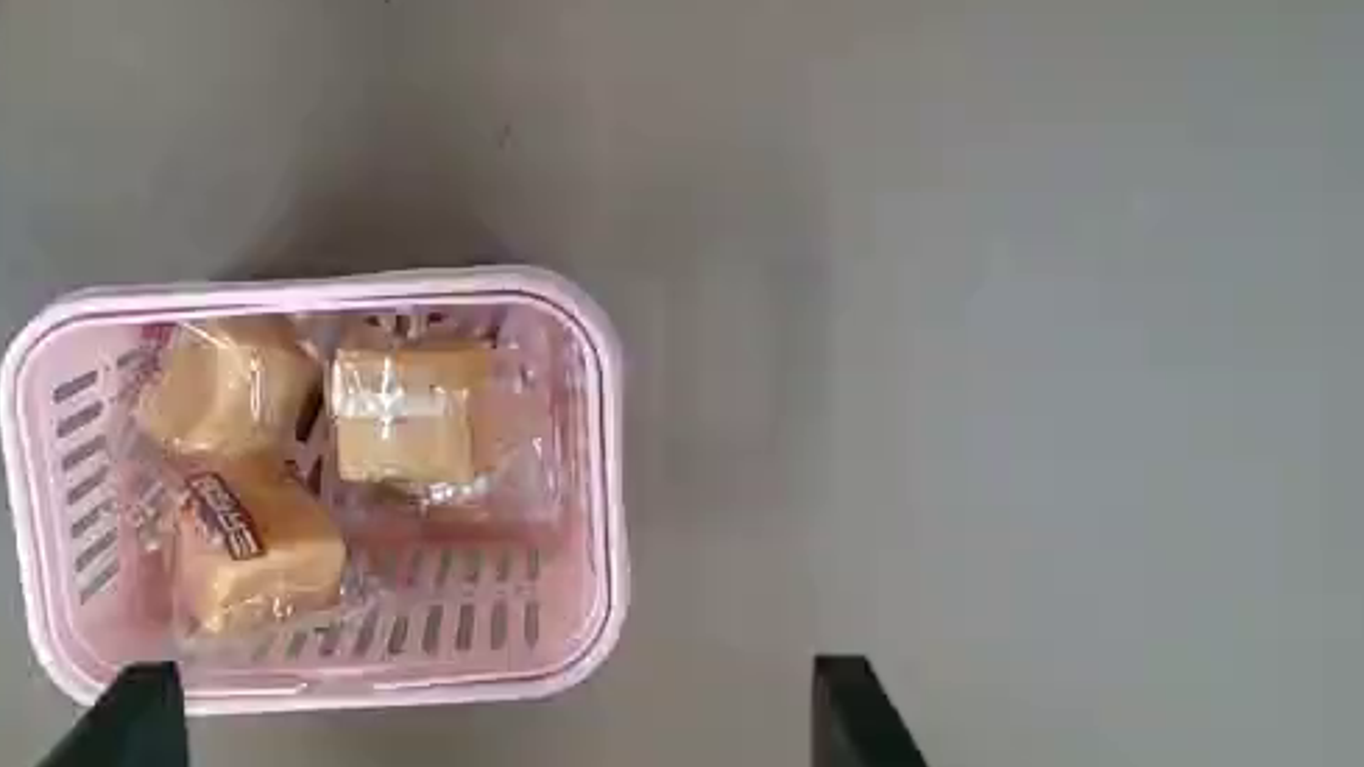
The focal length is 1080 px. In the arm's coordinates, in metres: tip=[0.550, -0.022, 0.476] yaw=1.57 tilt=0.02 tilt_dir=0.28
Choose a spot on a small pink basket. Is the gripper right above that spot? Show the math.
Small pink basket: at (467, 617)
Going straight down, the gripper lands at: (545, 308)
Error right in the picture ≈ -0.045 m
Error up in the picture ≈ -0.173 m
Picture right, in the arm's axes = (cos(yaw), sin(yaw)) = (cos(1.57), sin(1.57)) = (0.001, 1.000)
Picture up, in the arm's axes = (-sin(yaw), cos(yaw)) = (-1.000, 0.001)
Move = error right × picture right + error up × picture up = -0.045 × (0.001, 1.000) + (-0.173) × (-1.000, 0.001) = (0.173, -0.045) m
New position = tip + move = (0.550, -0.022) + (0.173, -0.045) = (0.723, -0.067) m
Length of the move = √(0.173² + (-0.045)²) = 0.179 m
Lined up (within 0.02 m)? 0.179 ≥ 0.02, so no
